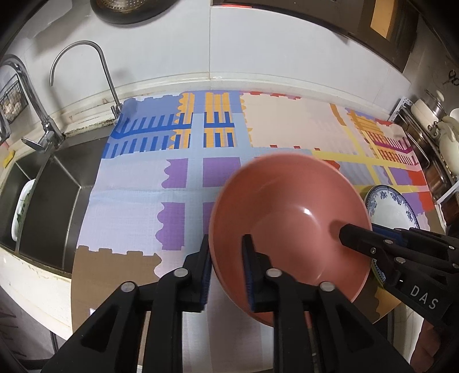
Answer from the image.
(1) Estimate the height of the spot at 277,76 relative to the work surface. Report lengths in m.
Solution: 0.057 m.
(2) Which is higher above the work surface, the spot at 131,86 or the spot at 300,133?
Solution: The spot at 131,86.
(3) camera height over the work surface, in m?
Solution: 0.220 m.
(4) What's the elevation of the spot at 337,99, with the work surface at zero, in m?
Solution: 0.029 m.
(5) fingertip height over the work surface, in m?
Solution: 0.090 m.
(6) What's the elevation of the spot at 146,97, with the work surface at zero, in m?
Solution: 0.017 m.
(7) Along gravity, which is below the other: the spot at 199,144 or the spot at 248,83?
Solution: The spot at 199,144.
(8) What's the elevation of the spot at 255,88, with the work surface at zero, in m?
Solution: 0.019 m.
